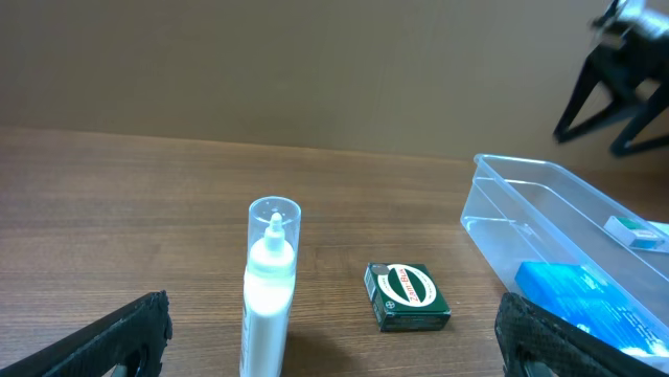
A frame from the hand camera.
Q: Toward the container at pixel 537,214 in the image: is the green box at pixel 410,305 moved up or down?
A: up
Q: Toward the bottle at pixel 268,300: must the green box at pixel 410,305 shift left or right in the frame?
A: left
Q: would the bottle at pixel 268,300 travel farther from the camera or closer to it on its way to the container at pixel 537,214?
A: farther
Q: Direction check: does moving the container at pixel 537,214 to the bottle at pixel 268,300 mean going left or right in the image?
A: left
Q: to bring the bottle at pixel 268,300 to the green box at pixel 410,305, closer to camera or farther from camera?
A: farther
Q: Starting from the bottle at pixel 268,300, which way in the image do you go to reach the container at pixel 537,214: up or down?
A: up
